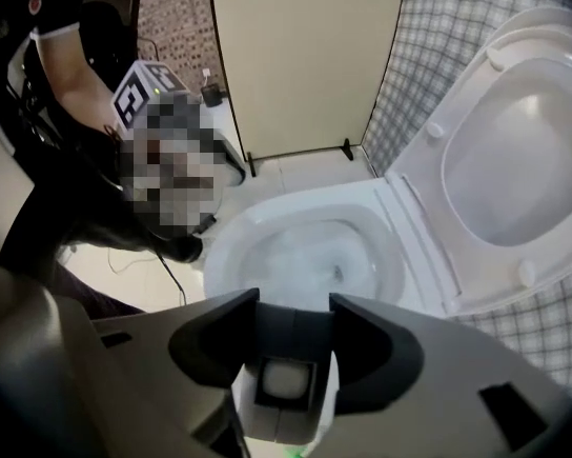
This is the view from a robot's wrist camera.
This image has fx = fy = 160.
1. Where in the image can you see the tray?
I don't see the tray anywhere in the frame.
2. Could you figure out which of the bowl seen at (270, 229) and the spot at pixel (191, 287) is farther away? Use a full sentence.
In terms of distance to the camera, between the bowl seen at (270, 229) and the spot at pixel (191, 287) the larger belongs to the spot at pixel (191, 287).
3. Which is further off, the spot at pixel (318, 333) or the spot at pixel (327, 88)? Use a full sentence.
In this photo, of the spot at pixel (318, 333) and the spot at pixel (327, 88), the more distant one is the spot at pixel (327, 88).
